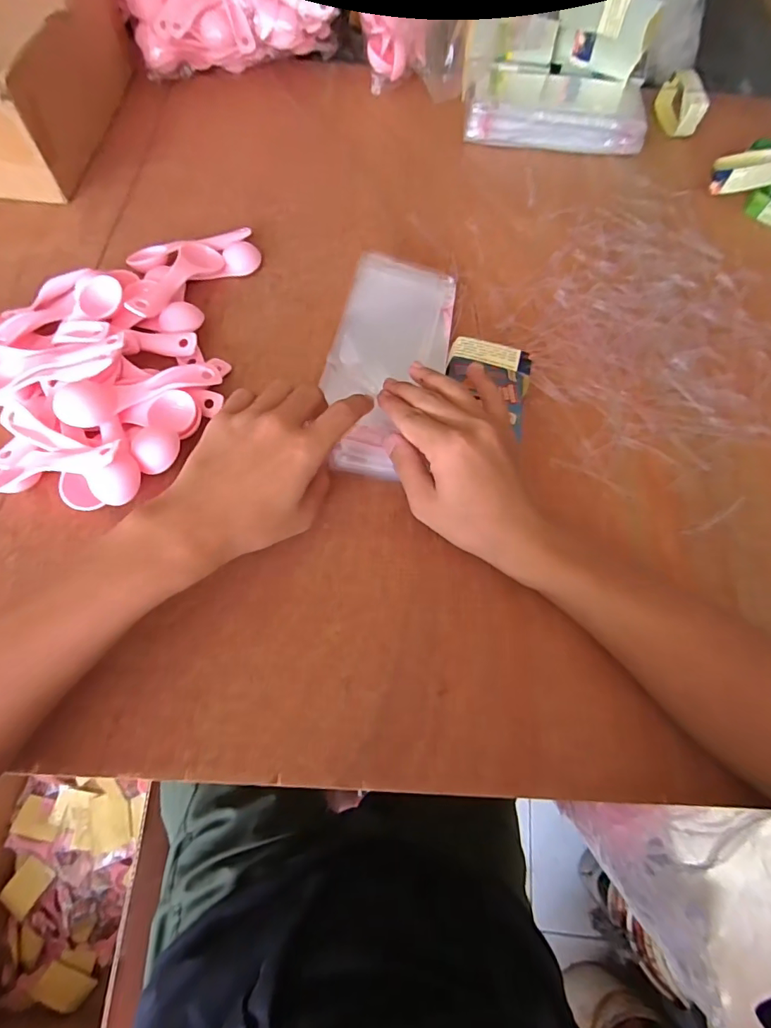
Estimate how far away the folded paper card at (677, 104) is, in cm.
56.8
